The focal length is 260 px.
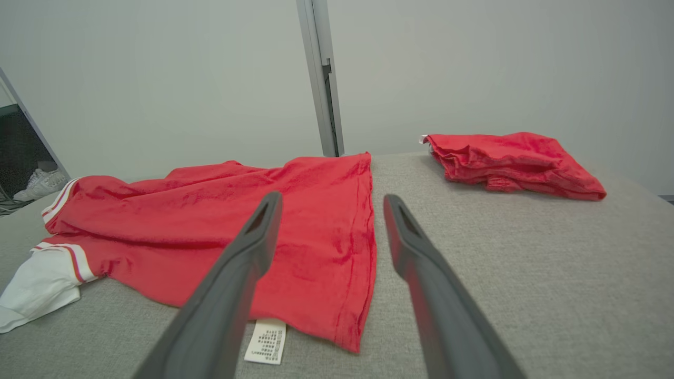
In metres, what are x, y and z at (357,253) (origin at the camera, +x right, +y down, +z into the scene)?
(0.020, 0.060, 0.228)

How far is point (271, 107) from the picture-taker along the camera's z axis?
690 millimetres

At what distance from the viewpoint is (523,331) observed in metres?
0.163

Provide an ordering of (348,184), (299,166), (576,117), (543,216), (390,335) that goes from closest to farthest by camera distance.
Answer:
(390,335) → (543,216) → (348,184) → (299,166) → (576,117)

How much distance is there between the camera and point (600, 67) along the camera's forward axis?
0.539m

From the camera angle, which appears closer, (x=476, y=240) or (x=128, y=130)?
(x=476, y=240)

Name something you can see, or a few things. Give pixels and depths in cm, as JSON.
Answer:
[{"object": "folded garment", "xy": [511, 160], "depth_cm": 26.6}]

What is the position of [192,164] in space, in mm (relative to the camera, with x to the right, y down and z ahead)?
(-453, -70, 812)

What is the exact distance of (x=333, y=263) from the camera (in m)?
0.224

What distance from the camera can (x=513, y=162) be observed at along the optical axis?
26.6 cm

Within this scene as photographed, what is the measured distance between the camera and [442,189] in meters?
0.308

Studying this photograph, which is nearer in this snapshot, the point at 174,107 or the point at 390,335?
the point at 390,335

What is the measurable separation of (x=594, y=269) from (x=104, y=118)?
1109 millimetres

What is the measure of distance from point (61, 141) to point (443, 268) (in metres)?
1.230

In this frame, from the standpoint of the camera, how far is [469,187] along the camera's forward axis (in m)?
0.303

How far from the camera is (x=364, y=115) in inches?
26.45

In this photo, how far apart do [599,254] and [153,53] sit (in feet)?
3.011

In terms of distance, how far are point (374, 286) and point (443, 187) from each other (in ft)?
0.550
